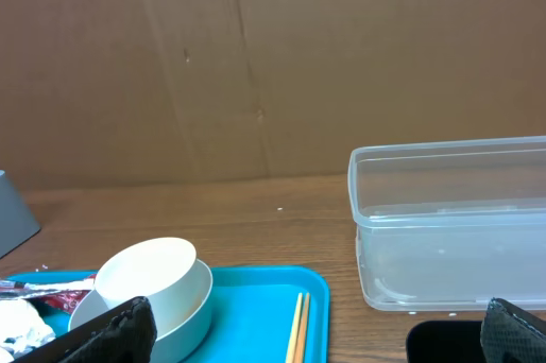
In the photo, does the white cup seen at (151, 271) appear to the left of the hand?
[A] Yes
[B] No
A

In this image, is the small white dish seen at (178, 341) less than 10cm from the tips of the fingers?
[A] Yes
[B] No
B

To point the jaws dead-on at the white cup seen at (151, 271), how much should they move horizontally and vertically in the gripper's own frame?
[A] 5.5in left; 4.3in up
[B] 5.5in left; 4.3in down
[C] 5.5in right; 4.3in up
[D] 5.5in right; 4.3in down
B

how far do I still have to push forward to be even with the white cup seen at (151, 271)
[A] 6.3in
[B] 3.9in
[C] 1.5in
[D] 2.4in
A

